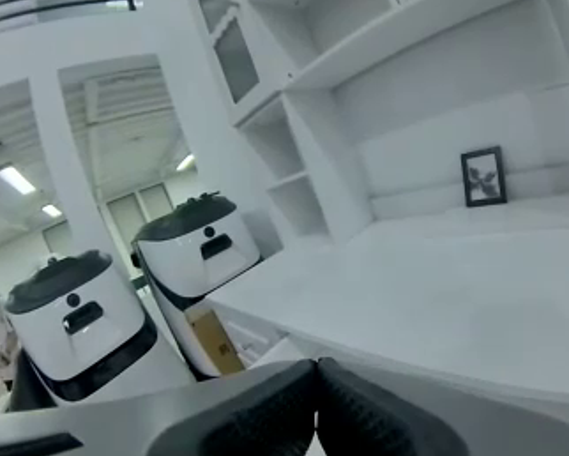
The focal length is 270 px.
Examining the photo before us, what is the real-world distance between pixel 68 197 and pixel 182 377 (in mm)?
1401

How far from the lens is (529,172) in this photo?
1.745 ft

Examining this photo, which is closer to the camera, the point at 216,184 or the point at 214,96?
the point at 214,96

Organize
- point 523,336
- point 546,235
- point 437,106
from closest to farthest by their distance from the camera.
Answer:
point 523,336 → point 546,235 → point 437,106

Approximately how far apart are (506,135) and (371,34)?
1.452 ft

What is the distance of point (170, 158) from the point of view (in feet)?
15.088

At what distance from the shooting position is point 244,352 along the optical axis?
0.842m

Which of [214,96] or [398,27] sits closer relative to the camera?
[398,27]

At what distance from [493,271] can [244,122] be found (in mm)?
902

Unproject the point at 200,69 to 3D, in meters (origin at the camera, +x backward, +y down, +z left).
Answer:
(-1.505, -0.974, 0.537)

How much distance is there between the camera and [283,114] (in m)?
0.973

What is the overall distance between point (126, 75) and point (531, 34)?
2.950 m

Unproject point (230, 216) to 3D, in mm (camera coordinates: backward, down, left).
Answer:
(-1426, -61, 288)

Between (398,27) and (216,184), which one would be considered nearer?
(398,27)

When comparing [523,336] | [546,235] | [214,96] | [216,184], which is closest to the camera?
[523,336]

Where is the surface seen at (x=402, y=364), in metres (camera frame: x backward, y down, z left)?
(-0.310, 0.182, -0.151)

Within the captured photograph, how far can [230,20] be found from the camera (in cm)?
78.2

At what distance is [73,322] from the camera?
95.8 centimetres

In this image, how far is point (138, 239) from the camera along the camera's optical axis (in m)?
1.352

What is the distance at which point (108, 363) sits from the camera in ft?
3.358

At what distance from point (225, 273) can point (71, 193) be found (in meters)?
1.277

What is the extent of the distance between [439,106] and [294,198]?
2.089ft

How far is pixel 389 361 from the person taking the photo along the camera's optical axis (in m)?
0.326
